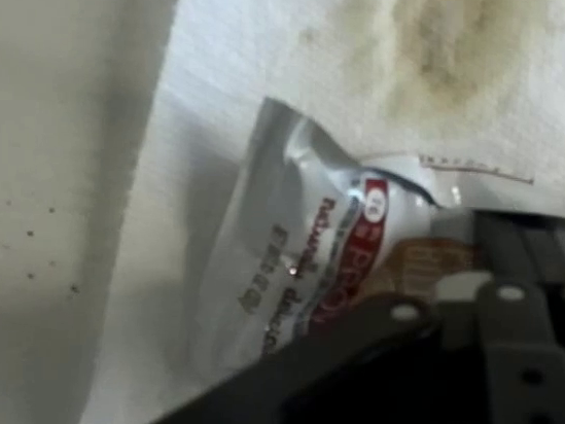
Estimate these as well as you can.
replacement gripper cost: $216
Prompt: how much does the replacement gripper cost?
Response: the replacement gripper costs $216.

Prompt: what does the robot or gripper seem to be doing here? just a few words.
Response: grabbing a wrapper

Prompt: I want to know how far the point seen at (468, 14) is from the camera. Answer in centimeters. Roughly is fine.
Response: 15

Prompt: What depth would a depth sensor at the camera report for the surface at (66, 302)? Answer in centimeters. Roughly is fine.
Response: 17

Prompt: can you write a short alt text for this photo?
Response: a black gripper reaches over a shiny snack-style wrapper with red lettering on a stained white surface.

Prompt: Compute the depth of the crumpled silver wrapper seen at (343, 252) in camera coordinates. Answer in centimeters. Roughly is fine.
Response: 16

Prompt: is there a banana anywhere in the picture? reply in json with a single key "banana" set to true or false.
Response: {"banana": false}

